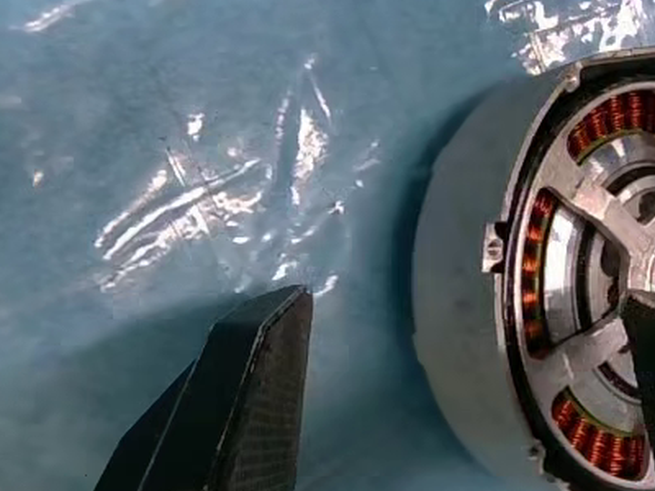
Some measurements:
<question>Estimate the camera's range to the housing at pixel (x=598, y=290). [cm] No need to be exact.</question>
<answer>11</answer>
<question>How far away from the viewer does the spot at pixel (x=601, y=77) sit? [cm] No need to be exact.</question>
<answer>12</answer>
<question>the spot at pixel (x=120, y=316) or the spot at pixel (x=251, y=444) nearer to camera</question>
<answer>spot at pixel (x=251, y=444)</answer>
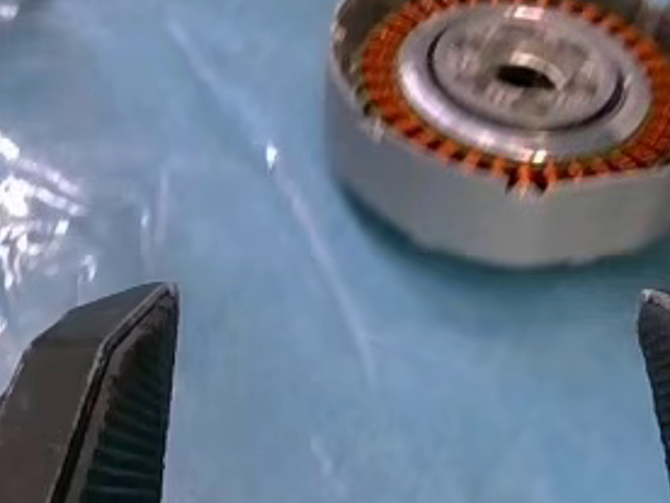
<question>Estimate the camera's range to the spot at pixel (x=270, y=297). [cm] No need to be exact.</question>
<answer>21</answer>
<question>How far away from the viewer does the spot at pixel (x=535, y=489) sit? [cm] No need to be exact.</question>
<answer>19</answer>
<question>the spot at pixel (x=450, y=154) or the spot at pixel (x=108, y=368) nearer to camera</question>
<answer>spot at pixel (x=108, y=368)</answer>
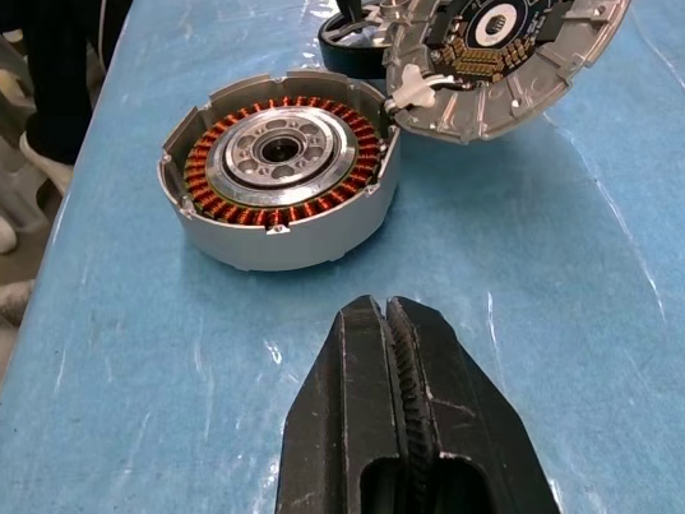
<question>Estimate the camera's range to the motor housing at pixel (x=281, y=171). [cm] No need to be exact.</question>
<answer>19</answer>
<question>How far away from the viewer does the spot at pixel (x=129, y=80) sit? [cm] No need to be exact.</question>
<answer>28</answer>
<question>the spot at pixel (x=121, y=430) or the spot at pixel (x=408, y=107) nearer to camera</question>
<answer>spot at pixel (x=121, y=430)</answer>
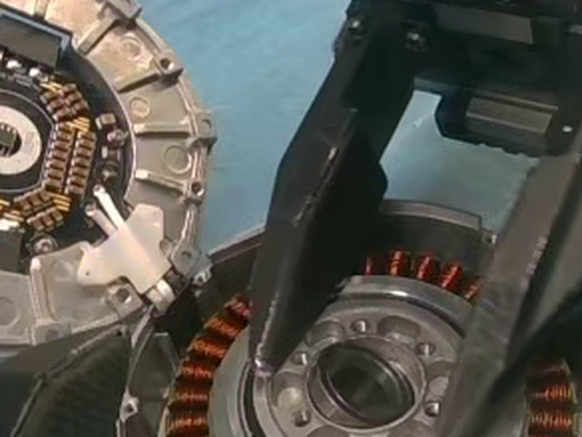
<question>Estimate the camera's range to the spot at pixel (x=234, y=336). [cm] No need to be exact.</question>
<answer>16</answer>
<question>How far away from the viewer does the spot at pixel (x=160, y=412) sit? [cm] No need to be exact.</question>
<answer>15</answer>
